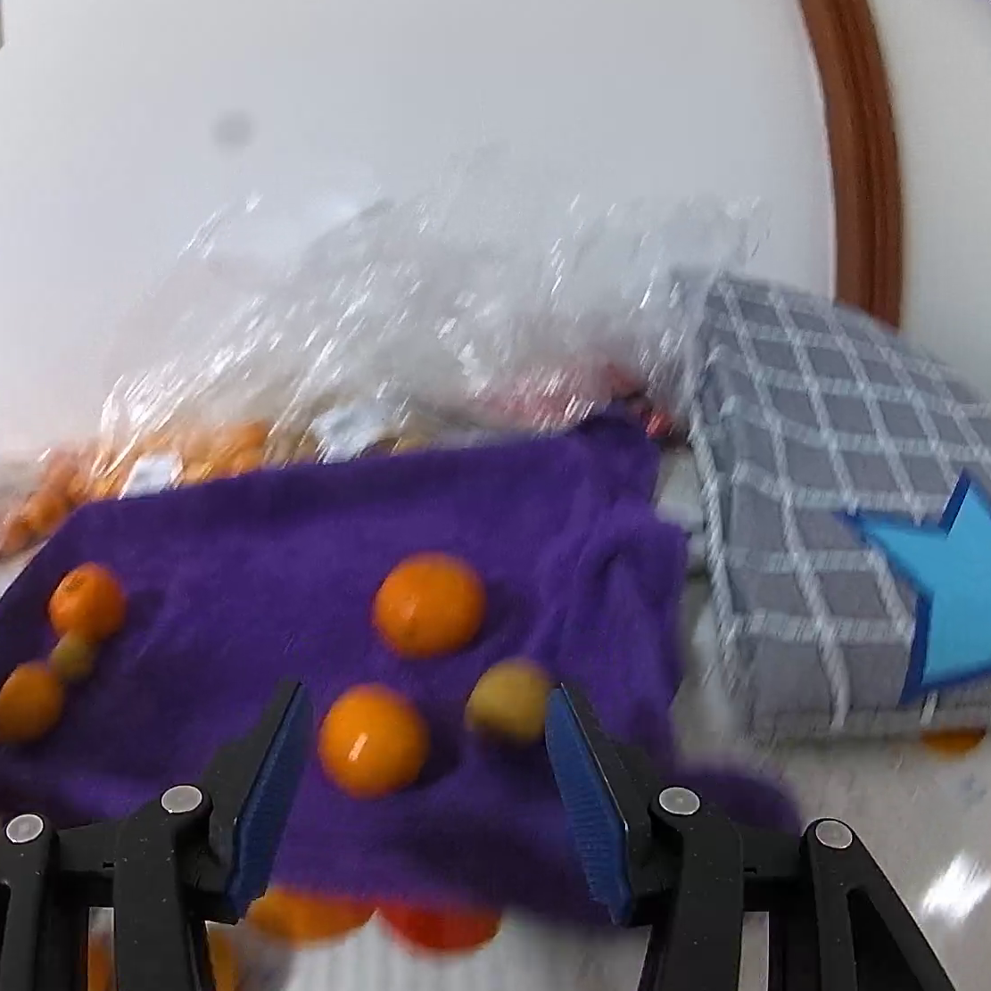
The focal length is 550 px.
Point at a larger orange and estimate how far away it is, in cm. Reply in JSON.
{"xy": [428, 608], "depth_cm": 20.2}
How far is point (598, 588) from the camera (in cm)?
19.4
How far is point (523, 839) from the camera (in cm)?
12.0
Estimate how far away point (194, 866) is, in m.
0.062
